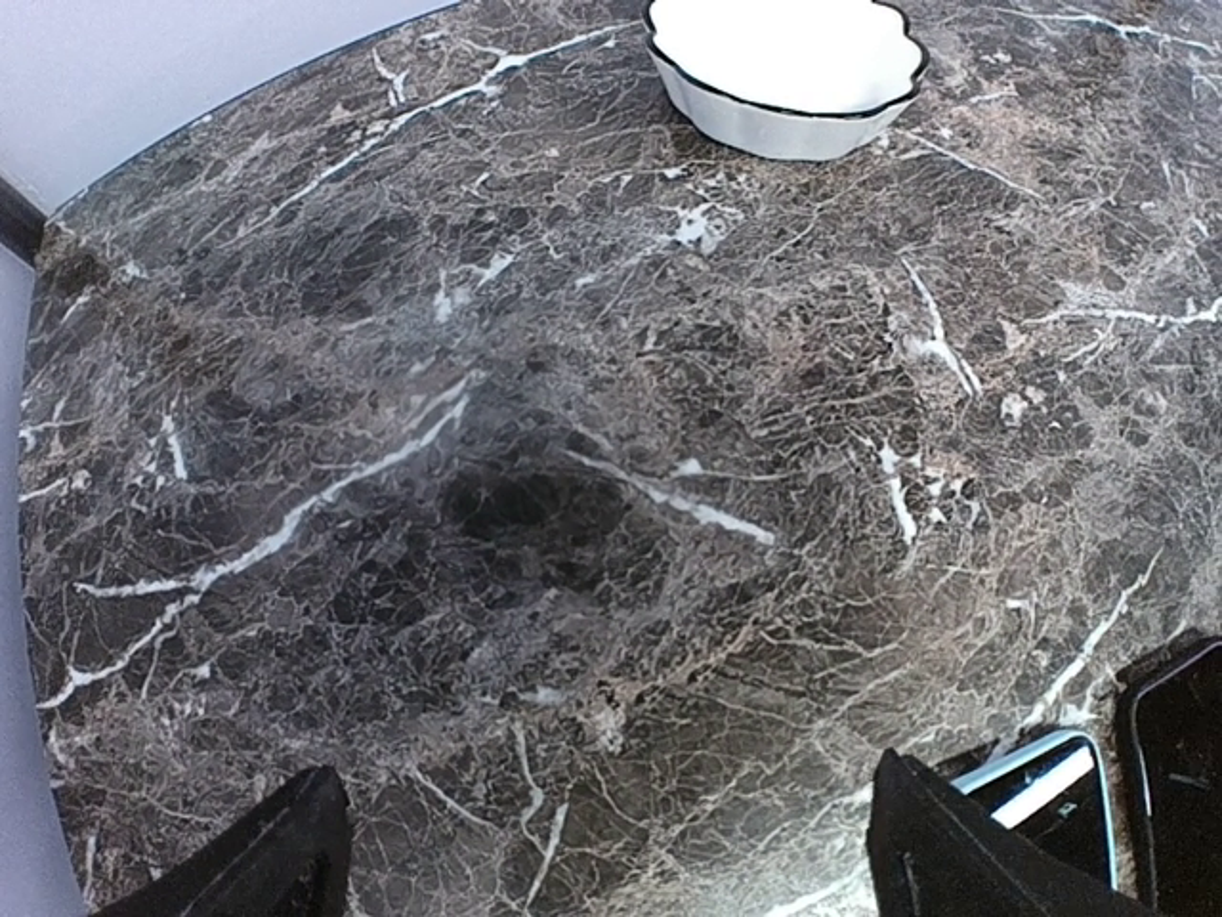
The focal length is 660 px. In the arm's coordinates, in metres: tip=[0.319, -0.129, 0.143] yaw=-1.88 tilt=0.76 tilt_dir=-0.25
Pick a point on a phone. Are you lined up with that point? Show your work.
Phone: pixel (1045, 791)
Going straight down, the gripper lands at: (631, 738)
Error right in the picture: about 0.155 m
Error up in the picture: about -0.037 m
Picture right, in the arm's axes = (cos(yaw), sin(yaw)) = (cos(-1.88), sin(-1.88)) = (-0.304, -0.953)
Picture up, in the arm's axes = (-sin(yaw), cos(yaw)) = (0.953, -0.304)
Move = error right * picture right + error up * picture up = 0.155 * (-0.304, -0.953) + (-0.037) * (0.953, -0.304) = (-0.082, -0.136) m
New position = tip + move = (0.319, -0.129) + (-0.082, -0.136) = (0.237, -0.265) m
Length of the move = sqrt((-0.082)^2 + (-0.136)^2) = 0.159 m
Lined up (within 0.02 m)? 0.159 >= 0.02, so no
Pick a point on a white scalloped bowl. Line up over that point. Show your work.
White scalloped bowl: pixel (799, 81)
Going straight down, the gripper lands at: (631, 738)
Error right in the picture: about 0.100 m
Error up in the picture: about 0.302 m
Picture right, in the arm's axes = (cos(yaw), sin(yaw)) = (cos(-1.88), sin(-1.88)) = (-0.304, -0.953)
Picture up, in the arm's axes = (-sin(yaw), cos(yaw)) = (0.953, -0.304)
Move = error right * picture right + error up * picture up = 0.100 * (-0.304, -0.953) + 0.302 * (0.953, -0.304) = (0.257, -0.187) m
New position = tip + move = (0.319, -0.129) + (0.257, -0.187) = (0.576, -0.316) m
Length of the move = sqrt(0.257^2 + (-0.187)^2) = 0.318 m
Lined up before moving (within 0.02 m)? 0.318 >= 0.02, so no
